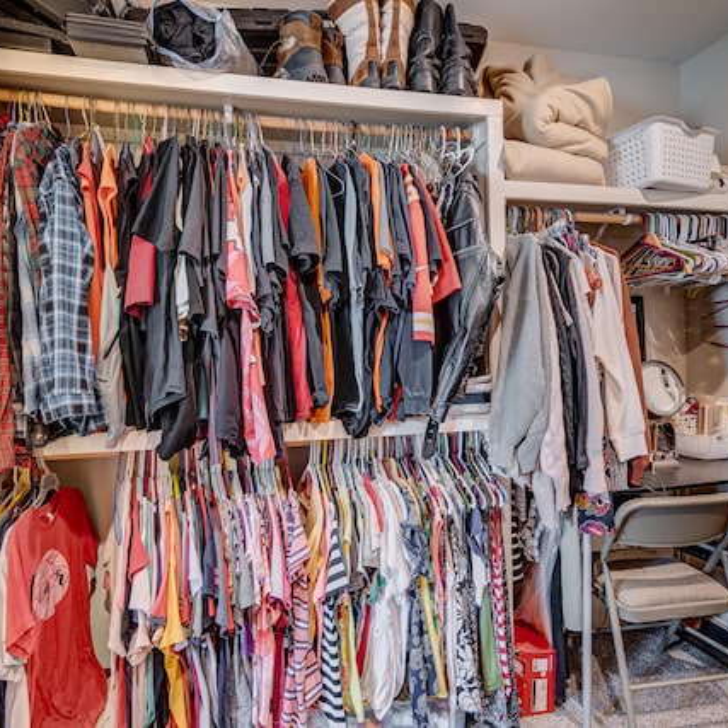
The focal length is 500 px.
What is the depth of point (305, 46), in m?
1.498
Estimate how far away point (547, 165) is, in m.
1.795
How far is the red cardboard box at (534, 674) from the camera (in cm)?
174.0
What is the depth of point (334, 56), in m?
1.568
